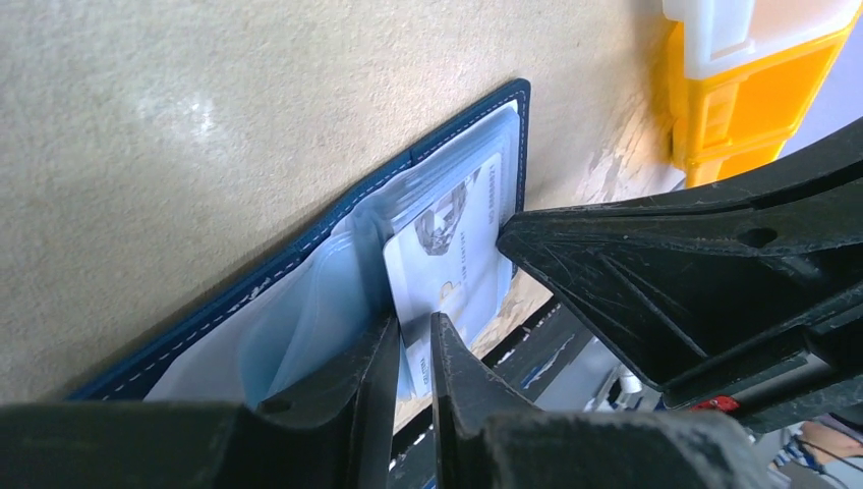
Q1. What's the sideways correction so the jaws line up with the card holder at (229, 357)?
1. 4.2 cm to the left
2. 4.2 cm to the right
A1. 1. 4.2 cm to the left

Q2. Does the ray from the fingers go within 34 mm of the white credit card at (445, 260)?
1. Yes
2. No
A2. 1. Yes

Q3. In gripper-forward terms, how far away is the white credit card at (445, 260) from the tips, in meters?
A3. 0.015 m

